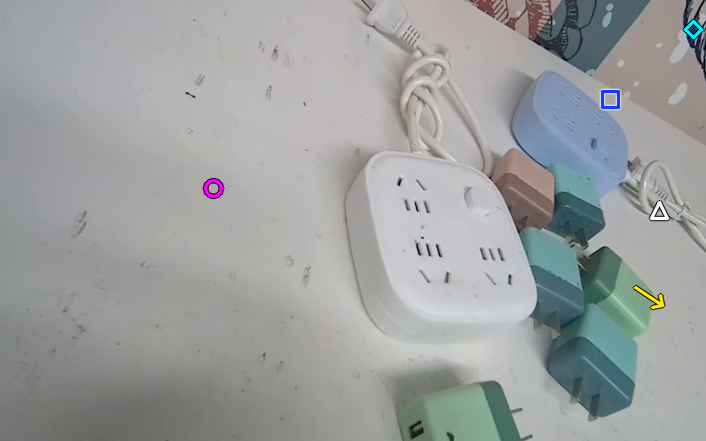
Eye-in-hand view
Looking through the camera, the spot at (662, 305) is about 36.3 cm away.
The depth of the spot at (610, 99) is 52.7 cm.
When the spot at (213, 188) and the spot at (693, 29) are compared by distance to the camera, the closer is the spot at (213, 188).
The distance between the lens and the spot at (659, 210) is 43.4 cm.
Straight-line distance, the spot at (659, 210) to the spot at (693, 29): 23.4 cm.
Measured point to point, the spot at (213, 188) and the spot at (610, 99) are 46.7 cm apart.
